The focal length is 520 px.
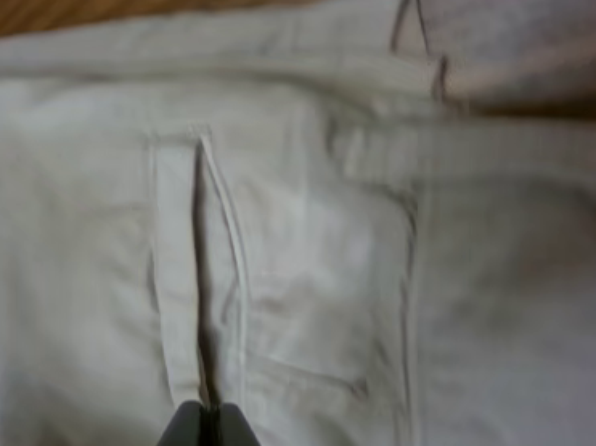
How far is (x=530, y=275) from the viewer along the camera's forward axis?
14.8 cm

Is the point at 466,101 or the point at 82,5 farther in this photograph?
the point at 82,5

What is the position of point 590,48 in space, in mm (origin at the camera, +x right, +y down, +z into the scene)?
(68, -41, 137)

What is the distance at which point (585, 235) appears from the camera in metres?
0.143

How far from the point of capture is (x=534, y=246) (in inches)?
5.77

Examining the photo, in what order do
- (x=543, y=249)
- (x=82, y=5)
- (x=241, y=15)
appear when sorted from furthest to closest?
(x=82, y=5) > (x=241, y=15) > (x=543, y=249)

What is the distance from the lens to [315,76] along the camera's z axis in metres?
0.162

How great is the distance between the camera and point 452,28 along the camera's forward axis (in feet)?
0.480

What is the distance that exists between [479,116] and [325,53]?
0.154ft

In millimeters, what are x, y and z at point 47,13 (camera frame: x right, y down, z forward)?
(-100, -85, 198)

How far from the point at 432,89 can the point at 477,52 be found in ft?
0.045

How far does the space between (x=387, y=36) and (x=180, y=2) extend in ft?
0.233

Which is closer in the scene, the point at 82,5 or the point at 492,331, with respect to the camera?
the point at 492,331

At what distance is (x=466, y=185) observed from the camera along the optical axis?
0.487 feet

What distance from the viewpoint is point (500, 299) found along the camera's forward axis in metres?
0.152

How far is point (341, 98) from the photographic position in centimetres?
15.9

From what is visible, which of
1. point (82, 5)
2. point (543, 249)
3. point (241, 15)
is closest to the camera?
point (543, 249)

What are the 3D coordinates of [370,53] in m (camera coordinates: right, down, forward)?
(0.020, -0.048, 0.156)

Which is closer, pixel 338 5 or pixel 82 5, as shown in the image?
pixel 338 5

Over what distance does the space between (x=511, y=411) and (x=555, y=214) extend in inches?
2.30

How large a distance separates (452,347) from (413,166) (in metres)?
0.053

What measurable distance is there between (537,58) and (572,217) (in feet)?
0.132

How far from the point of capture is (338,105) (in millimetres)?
157
